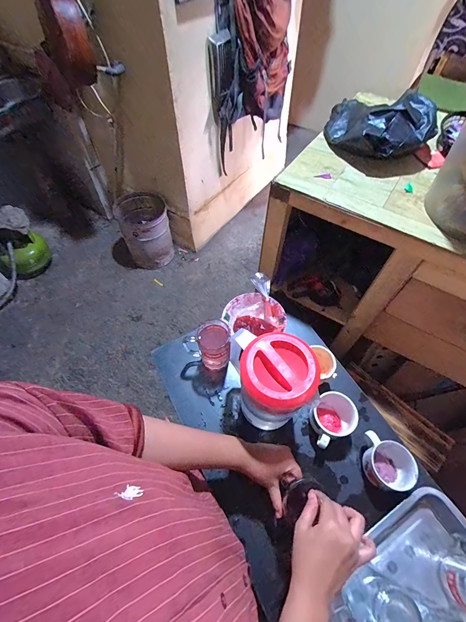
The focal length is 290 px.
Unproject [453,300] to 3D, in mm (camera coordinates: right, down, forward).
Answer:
(446, -22, 592)

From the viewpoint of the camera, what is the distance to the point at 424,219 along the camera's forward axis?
1.856ft

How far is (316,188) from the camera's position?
2.013 feet

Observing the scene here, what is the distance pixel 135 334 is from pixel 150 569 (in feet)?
5.14

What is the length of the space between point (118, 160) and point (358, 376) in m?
1.86

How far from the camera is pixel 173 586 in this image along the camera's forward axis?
0.23m

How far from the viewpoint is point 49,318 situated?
1.78 metres

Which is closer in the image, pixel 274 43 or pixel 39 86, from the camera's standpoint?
pixel 274 43

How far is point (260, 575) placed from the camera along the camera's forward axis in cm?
50.4

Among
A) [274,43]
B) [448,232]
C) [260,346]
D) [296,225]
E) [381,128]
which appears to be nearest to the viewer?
[260,346]

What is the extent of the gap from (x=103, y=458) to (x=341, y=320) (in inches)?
26.93

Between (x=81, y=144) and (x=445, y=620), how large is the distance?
7.912 feet

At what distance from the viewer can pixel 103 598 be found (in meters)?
0.18

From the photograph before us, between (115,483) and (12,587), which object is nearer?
(12,587)

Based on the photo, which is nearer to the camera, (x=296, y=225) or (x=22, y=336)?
(x=296, y=225)

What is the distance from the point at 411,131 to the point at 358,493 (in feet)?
2.42

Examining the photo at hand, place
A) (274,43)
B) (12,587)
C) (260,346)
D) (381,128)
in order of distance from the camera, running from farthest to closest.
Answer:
1. (274,43)
2. (381,128)
3. (260,346)
4. (12,587)

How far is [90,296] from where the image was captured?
186.6cm

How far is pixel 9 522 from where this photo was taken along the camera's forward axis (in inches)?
7.04

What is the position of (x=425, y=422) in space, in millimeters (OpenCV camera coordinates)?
(506, 294, 771)

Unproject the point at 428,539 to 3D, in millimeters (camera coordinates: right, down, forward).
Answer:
(359, 420, 539)

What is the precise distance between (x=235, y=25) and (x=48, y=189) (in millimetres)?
1593

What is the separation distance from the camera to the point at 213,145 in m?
1.59
